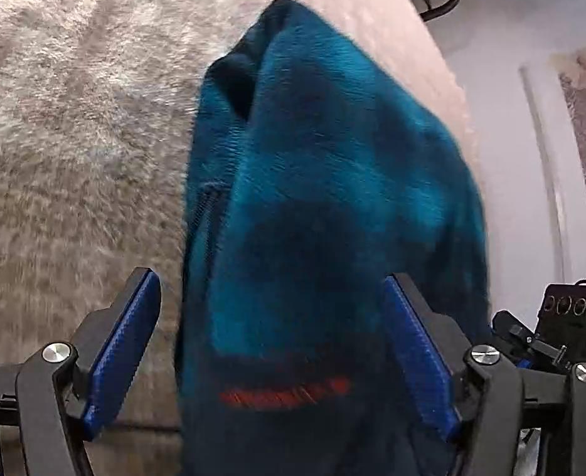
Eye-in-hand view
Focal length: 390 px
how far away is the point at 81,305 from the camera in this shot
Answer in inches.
4.8
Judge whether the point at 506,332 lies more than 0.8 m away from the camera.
no
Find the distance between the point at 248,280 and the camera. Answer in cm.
13.6
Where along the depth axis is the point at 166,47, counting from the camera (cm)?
16.3
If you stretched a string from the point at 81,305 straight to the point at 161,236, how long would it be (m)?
0.046
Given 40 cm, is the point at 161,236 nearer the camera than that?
yes
